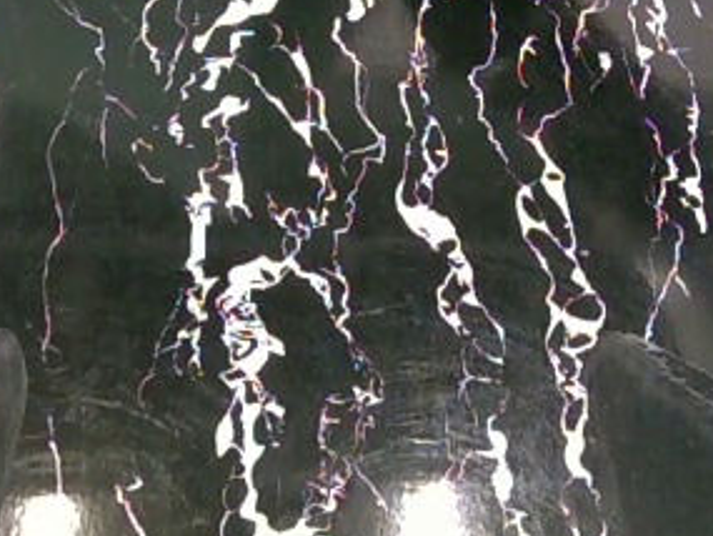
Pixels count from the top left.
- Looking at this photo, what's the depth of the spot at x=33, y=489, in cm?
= 38.2
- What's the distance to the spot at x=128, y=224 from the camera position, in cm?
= 41.5
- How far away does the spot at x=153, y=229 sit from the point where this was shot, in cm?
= 41.5
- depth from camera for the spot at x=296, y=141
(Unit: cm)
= 43.5
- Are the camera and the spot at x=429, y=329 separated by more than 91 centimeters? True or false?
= False
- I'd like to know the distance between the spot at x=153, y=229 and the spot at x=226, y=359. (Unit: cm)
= 6.4
